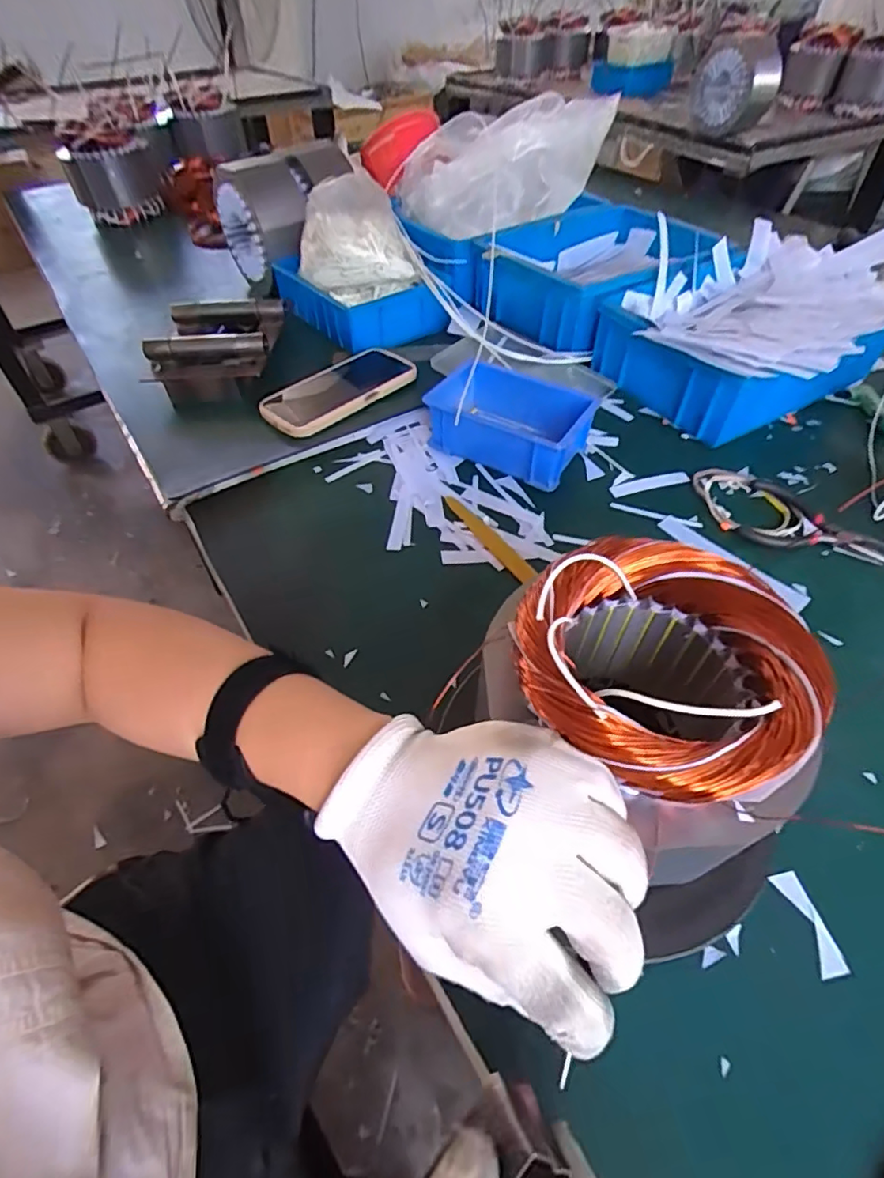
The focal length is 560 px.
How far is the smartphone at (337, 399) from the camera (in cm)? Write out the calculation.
Edges: (271, 426), (403, 357)
Physical size across the view ≈ 16.2 cm
Size in pixels = √((403 - 271)² + (426 - 357)²) = 149 px
Depth = focal length × physical size / size in pixels = 560 × 16.2 / 149 = 60.9 cm
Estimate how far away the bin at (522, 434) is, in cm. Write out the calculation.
Edges: (429, 390), (582, 450)
Physical size across the view ≈ 15.8 cm
Size in pixels = √((582 - 429)² + (450 - 390)²) = 164 px
Depth = focal length × physical size / size in pixels = 560 × 15.8 / 164 = 54.0 cm
